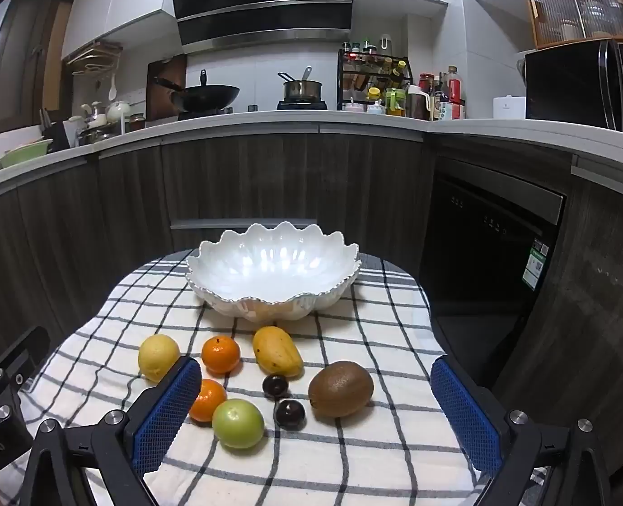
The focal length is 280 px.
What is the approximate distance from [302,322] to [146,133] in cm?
92.4

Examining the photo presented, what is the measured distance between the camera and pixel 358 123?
818 millimetres

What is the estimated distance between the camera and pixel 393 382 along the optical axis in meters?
0.28

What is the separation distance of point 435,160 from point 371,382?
808 mm

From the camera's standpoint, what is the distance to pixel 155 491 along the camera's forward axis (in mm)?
141

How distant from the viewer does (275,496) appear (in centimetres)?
15.9

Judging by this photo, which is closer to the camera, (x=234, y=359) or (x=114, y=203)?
(x=234, y=359)

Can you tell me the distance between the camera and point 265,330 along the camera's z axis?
320mm

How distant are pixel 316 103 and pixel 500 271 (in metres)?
0.89

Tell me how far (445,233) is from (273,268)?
541 millimetres

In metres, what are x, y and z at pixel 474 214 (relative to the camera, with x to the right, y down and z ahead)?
(0.395, -0.102, 0.592)

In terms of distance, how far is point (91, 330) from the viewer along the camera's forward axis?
0.33m

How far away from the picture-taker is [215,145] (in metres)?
0.88

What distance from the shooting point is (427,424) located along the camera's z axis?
22.1cm

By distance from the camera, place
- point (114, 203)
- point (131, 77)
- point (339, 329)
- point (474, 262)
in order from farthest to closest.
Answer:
point (131, 77) → point (114, 203) → point (474, 262) → point (339, 329)

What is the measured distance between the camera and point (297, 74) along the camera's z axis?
4.020 feet

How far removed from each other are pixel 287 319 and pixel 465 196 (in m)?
0.57

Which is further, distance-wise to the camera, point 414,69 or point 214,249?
point 414,69

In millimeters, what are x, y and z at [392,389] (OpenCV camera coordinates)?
(89, 148, 269)

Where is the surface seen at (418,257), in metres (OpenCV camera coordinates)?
(0.408, 0.014, 1.015)

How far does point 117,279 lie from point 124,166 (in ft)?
1.80

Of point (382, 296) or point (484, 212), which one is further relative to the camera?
point (484, 212)

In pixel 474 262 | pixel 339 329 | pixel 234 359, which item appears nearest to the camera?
pixel 234 359
